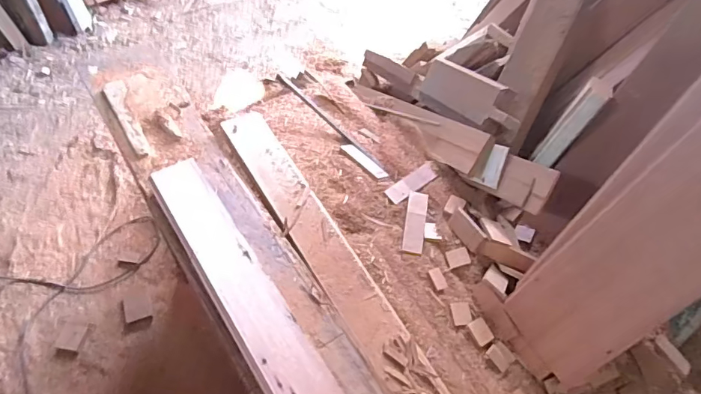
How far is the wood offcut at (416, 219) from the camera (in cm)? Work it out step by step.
Opposite edges: (419, 192), (411, 253)
Actual span ~ 14.4 cm
Apparent span = sqrt((419 - 411)**2 + (253 - 192)**2) = 62 px
Focal length ~ 480 px
Distance = focal length * actual span / apparent span = 480 * 14.4 / 62 = 111.5 cm
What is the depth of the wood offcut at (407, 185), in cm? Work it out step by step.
Opposite edges: (388, 198), (433, 167)
Actual span ~ 13.6 cm
Apparent span = sqrt((433 - 388)**2 + (198 - 167)**2) = 55 px
Distance = focal length * actual span / apparent span = 480 * 13.6 / 55 = 118.7 cm
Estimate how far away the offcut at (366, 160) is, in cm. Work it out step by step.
Opposite edges: (343, 144), (385, 178)
Actual span ~ 13.7 cm
Apparent span = sqrt((385 - 343)**2 + (178 - 144)**2) = 54 px
Distance = focal length * actual span / apparent span = 480 * 13.7 / 54 = 121.8 cm
